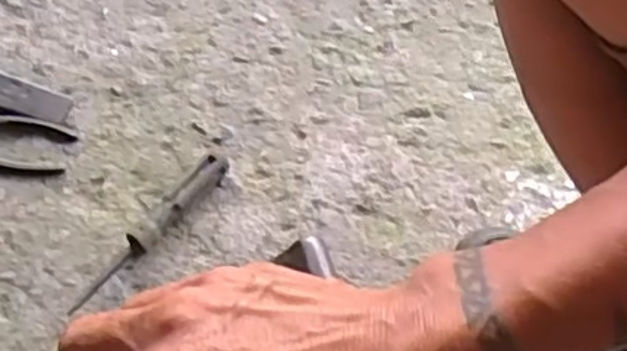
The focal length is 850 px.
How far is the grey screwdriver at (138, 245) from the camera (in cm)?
59.9
